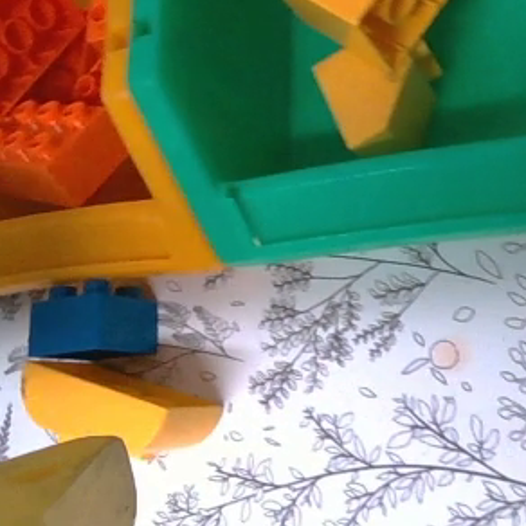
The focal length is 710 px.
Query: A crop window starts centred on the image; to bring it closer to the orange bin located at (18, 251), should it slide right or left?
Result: left
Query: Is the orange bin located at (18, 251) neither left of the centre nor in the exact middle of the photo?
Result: no
